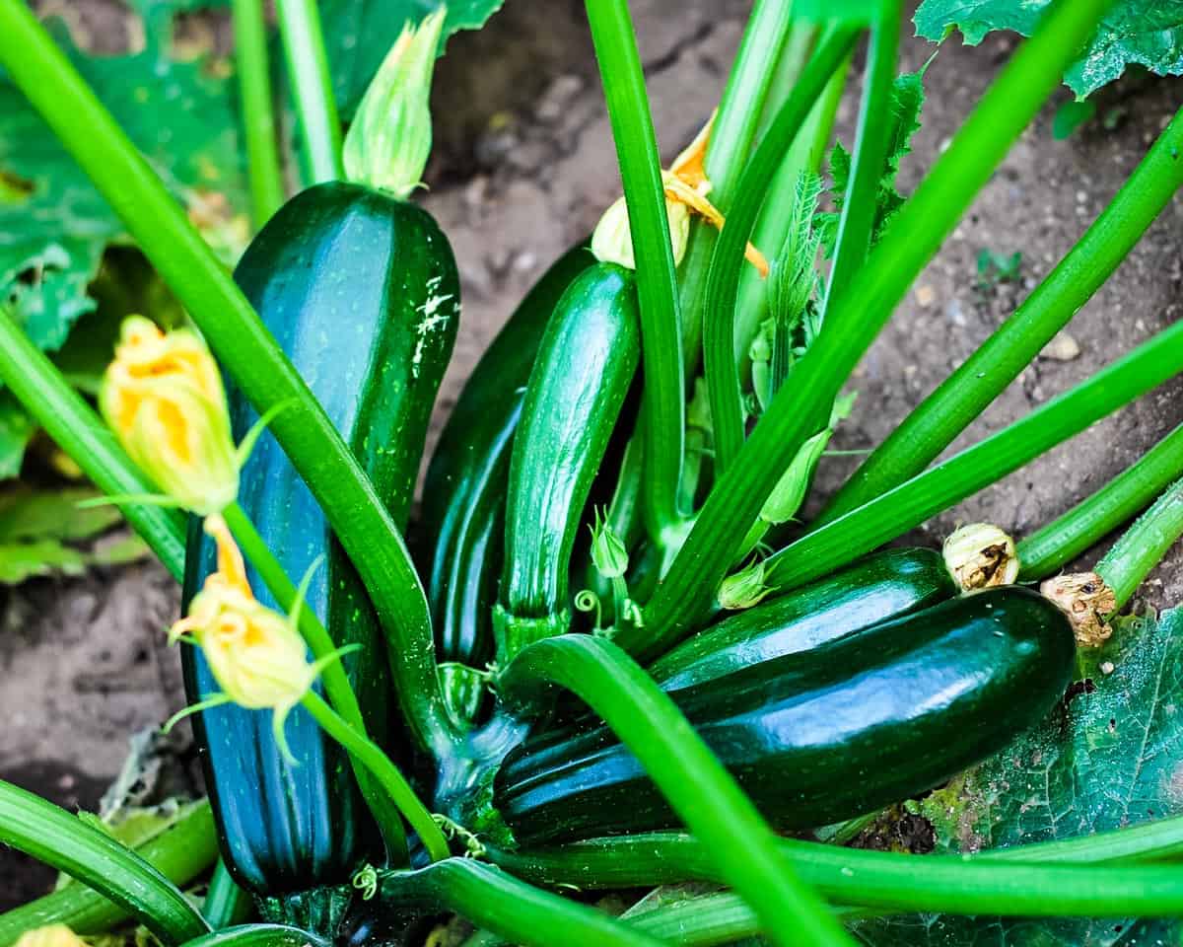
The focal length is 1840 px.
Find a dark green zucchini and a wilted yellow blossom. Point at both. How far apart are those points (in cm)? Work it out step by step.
Dark green zucchini: pixel (378, 397), depth ≈ 57.5 cm
Wilted yellow blossom: pixel (244, 637), depth ≈ 41.2 cm
Gap in the image plane ≈ 6.2 cm
Depth gap = 57.5 - 41.2 = 16.3 cm
Total distance = √(gap in the image plane² + depth gap²) = √(6.2² + 16.3²) = 17.4 cm
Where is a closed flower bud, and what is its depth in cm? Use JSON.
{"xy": [172, 415], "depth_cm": 40.2}
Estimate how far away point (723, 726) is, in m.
0.510
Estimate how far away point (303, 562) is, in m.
0.554
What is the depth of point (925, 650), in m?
0.502
